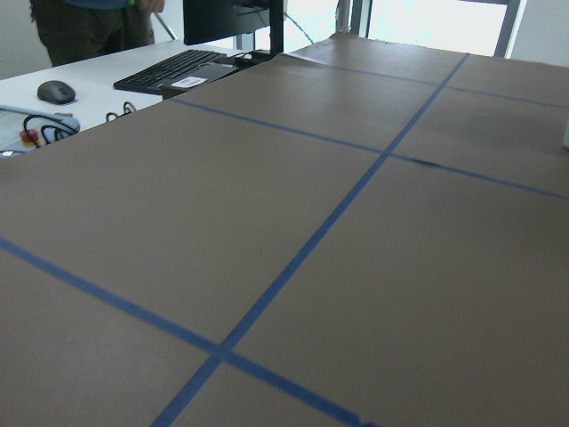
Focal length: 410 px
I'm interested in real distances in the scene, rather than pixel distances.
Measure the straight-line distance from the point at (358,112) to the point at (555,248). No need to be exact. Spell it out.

forty centimetres

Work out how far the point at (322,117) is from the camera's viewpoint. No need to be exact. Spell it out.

sixty-nine centimetres

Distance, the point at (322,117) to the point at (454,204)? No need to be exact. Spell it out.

thirty centimetres

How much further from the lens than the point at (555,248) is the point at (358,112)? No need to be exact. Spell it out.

thirty-one centimetres

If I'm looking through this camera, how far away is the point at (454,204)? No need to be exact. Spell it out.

forty-eight centimetres

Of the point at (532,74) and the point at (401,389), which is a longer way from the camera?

the point at (532,74)

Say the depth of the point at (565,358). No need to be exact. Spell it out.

thirty centimetres

